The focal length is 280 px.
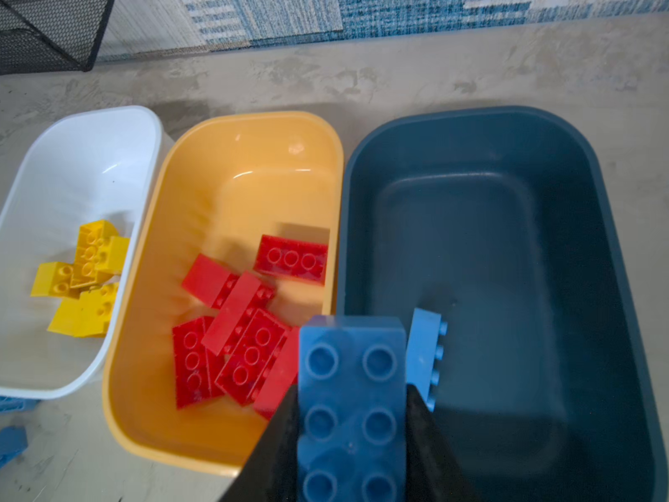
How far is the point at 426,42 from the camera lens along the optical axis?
0.31 meters

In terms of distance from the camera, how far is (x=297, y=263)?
0.809ft

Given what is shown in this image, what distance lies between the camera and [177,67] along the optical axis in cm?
39.6

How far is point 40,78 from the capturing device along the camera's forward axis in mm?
468

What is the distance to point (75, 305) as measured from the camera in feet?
0.93

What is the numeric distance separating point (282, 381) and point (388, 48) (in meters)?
0.34

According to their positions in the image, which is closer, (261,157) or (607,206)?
(607,206)

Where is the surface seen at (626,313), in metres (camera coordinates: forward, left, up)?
(0.144, -0.159, -0.031)

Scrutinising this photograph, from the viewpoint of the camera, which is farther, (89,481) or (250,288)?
(89,481)

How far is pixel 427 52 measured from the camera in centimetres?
30.6

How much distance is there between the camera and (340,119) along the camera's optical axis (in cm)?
30.6

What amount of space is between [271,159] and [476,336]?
240 millimetres

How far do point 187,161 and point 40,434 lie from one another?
28.7 cm

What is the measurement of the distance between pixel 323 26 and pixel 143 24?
25.2 cm

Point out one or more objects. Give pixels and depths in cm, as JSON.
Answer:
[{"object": "blue lego", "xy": [352, 348], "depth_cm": 7.8}, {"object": "dark teal container", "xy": [562, 217], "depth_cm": 19.6}, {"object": "yellow-orange container", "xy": [223, 174], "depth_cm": 29.9}]

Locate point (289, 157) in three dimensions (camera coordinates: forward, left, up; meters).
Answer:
(0.282, 0.043, 0.086)

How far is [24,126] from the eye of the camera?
442 millimetres
